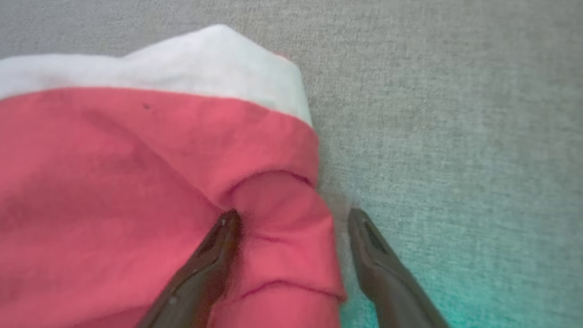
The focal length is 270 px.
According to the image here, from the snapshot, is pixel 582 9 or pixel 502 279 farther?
pixel 582 9

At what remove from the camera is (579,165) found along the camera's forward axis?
8.1cm

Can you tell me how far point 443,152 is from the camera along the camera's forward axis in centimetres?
9.2

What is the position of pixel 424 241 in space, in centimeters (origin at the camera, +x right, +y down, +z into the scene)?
(4.3, 2.5, 8.5)

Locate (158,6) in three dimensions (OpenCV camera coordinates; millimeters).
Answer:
(-75, -89, 161)

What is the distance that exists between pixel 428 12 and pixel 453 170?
0.065 metres

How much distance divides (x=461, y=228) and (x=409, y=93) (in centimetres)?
5.0

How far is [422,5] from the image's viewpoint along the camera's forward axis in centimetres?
11.5

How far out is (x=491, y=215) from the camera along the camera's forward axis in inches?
3.23

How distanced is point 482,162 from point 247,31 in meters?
0.111

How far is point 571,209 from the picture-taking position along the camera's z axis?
0.077m

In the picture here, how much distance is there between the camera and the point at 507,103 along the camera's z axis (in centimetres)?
9.2

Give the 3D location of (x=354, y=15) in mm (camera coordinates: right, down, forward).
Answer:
(26, -62, 121)

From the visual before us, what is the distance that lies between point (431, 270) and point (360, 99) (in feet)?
0.213

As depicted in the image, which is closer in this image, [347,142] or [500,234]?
[500,234]

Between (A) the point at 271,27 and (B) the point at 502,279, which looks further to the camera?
(A) the point at 271,27

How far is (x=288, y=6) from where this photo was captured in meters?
0.133

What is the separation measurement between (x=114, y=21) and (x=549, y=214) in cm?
22.7

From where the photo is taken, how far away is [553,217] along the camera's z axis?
0.256ft

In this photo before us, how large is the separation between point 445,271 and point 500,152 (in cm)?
4.2

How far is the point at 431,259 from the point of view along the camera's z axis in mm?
83
